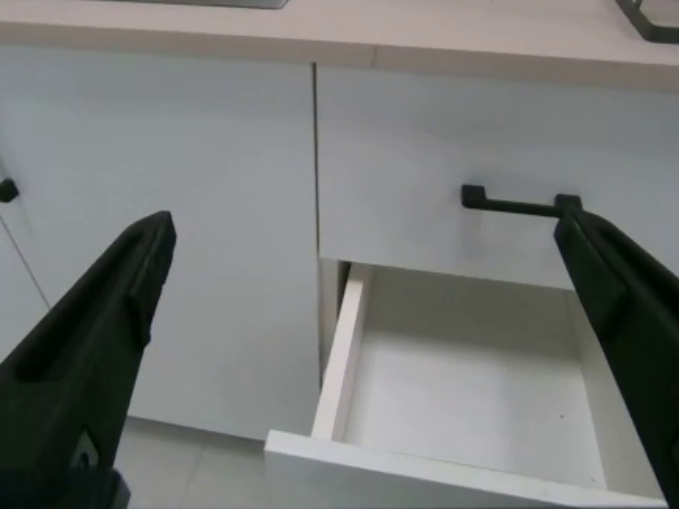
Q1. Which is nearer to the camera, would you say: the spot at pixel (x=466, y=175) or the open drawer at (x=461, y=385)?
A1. spot at pixel (x=466, y=175)

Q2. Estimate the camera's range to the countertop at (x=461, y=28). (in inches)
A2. 16.0

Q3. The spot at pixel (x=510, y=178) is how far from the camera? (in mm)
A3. 451

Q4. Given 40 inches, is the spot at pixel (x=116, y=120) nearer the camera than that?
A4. Yes.

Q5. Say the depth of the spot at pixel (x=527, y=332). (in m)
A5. 0.695

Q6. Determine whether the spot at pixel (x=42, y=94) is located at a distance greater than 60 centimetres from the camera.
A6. No.

